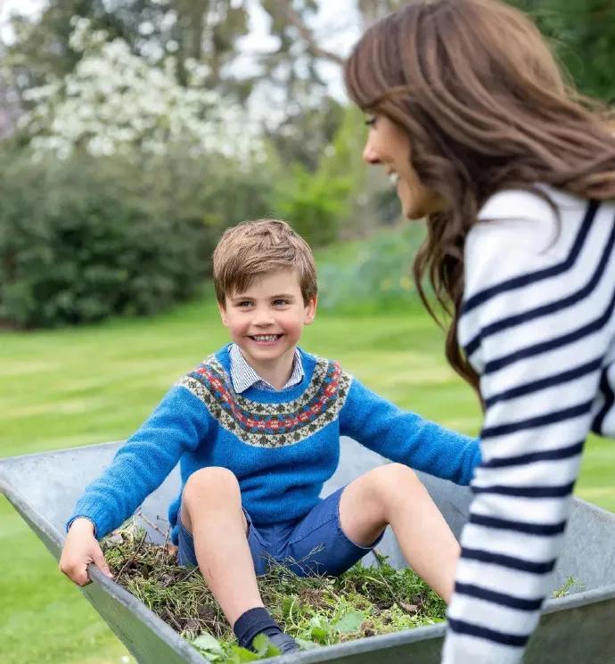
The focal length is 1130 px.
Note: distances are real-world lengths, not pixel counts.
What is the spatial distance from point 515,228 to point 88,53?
642 inches

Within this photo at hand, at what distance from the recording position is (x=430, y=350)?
27.1 ft

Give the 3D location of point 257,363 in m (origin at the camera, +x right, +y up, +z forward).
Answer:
(-0.11, -0.07, 2.45)

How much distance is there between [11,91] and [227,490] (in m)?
17.5

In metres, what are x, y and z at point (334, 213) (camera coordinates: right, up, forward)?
(0.39, 1.69, 16.11)

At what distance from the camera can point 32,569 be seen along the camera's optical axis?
12.2ft

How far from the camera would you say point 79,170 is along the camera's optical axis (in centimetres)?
1179

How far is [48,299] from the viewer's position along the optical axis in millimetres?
11305

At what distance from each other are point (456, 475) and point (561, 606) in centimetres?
83

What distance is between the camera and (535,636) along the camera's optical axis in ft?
5.47

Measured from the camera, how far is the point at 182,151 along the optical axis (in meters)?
13.1

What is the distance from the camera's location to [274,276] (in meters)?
2.41

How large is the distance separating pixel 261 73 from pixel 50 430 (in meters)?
17.6

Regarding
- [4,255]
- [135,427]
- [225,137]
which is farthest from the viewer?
[225,137]

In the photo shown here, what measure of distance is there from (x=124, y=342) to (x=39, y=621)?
6632 mm

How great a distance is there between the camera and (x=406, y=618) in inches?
89.1

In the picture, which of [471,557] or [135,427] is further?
[135,427]

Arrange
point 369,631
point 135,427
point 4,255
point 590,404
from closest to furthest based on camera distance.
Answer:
point 590,404 < point 369,631 < point 135,427 < point 4,255

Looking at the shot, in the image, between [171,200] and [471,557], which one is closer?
[471,557]

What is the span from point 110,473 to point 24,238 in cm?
943

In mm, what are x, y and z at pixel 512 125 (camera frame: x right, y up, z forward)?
(255, 258, 1411)

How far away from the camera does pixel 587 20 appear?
3682 millimetres
